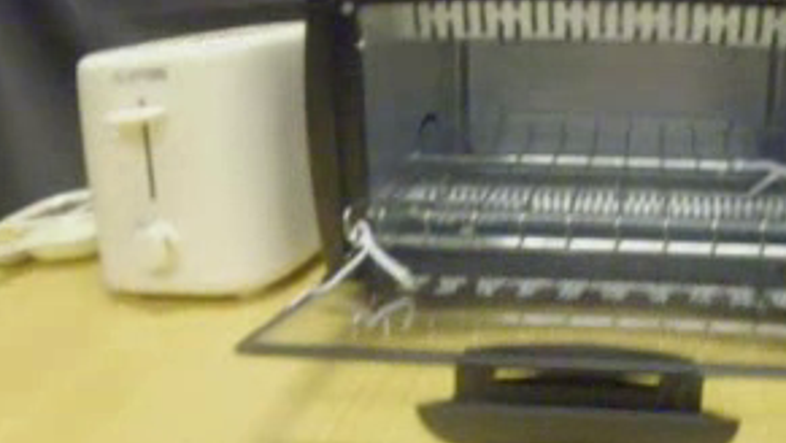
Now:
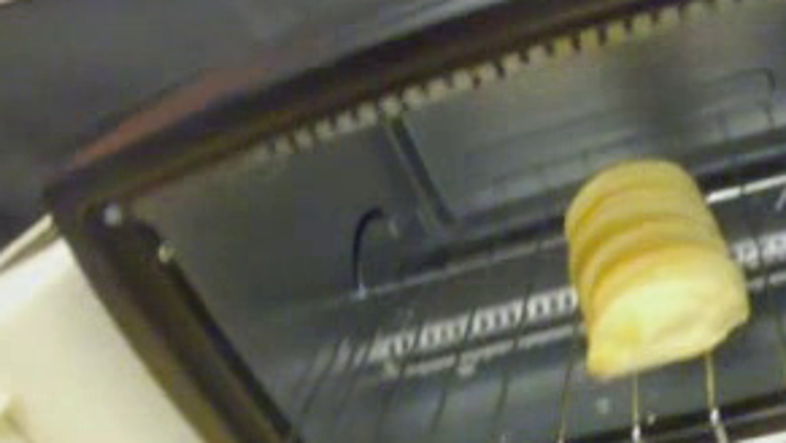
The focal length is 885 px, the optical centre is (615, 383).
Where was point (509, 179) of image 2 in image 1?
[525, 134]
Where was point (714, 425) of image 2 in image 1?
[645, 273]
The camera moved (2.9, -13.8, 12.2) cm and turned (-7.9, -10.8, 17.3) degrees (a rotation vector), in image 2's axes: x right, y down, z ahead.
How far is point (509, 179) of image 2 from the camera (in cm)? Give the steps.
Same point in image 1: (525, 134)
Lens distortion: too large to triangulate
Depth by eye ≈ 40.8 cm
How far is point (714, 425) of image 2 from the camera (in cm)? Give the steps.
Same point in image 1: (645, 273)
Lens distortion: too large to triangulate
Depth by eye ≈ 24.5 cm
